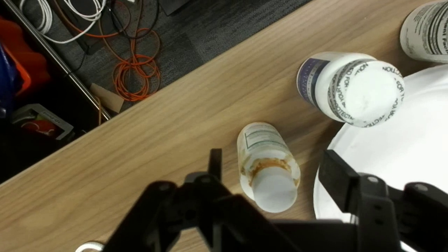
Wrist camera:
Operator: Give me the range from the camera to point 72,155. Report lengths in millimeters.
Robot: 260
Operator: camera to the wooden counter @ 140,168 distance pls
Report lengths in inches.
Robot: 10.3
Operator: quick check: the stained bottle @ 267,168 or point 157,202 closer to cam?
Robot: point 157,202
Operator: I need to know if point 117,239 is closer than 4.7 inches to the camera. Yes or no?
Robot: yes
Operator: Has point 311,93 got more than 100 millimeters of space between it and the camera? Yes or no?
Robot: yes
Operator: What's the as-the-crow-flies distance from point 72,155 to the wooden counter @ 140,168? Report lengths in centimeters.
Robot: 6.9
